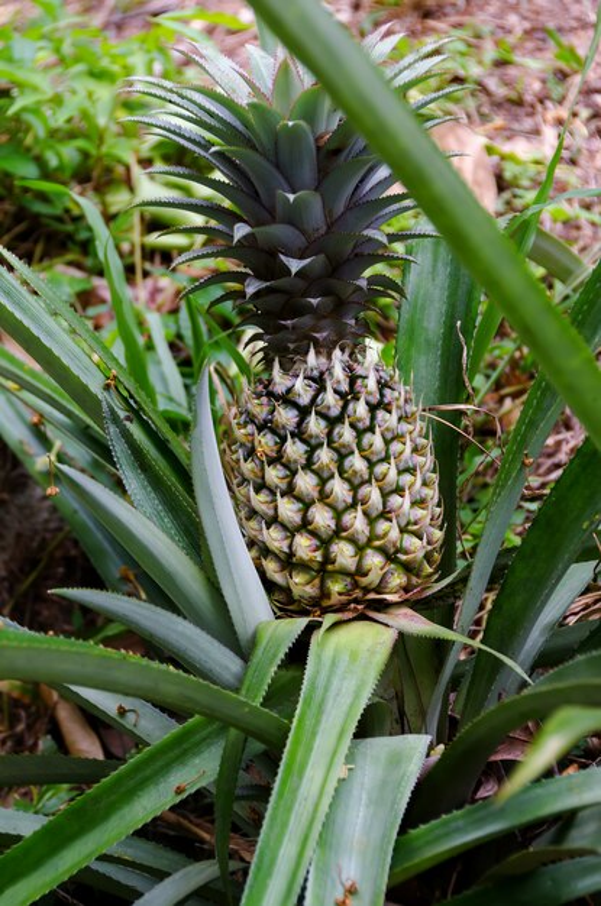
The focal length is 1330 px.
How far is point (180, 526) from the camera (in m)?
0.80
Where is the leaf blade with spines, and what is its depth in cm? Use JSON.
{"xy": [223, 527], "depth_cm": 72.5}
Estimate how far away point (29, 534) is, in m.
1.14
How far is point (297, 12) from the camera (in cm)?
46.4
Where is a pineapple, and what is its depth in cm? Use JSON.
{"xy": [309, 330], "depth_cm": 77.0}
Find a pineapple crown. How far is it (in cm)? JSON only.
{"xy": [287, 191], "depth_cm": 75.0}
